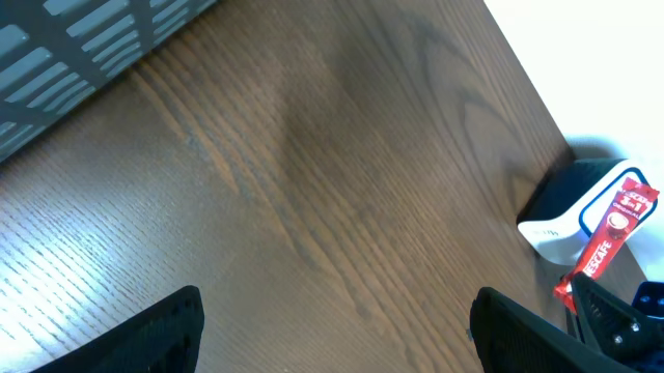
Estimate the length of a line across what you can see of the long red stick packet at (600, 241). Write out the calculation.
Real size ~ 3.0 cm
Endpoints: (591, 236), (616, 252)
Size in the image = sqrt((616 - 591)**2 + (252 - 236)**2) = 30 px
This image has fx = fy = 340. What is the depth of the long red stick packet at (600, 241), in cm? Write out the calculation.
Distance = focal length * real size / size in the image = 340 * 3.0 / 30 = 34.0 cm
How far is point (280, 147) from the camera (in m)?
0.30
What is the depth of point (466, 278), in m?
0.39
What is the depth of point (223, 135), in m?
0.29
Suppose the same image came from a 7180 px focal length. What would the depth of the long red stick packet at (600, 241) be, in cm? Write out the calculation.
Distance = focal length * real size / size in the image = 7180 * 3.0 / 30 = 718.0 cm
